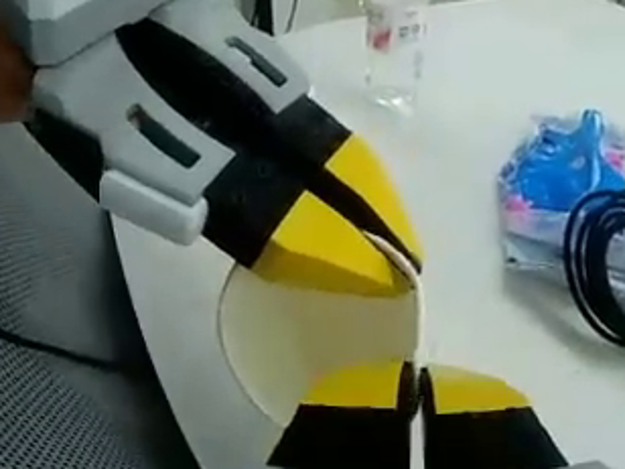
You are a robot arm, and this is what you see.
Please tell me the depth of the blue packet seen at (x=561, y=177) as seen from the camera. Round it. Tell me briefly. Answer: 11in from the camera.
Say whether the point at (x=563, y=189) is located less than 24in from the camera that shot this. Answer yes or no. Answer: yes
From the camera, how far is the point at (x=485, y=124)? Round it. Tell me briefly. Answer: Somewhere near 16in.
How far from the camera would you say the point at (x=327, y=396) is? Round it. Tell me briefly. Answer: About 4in.
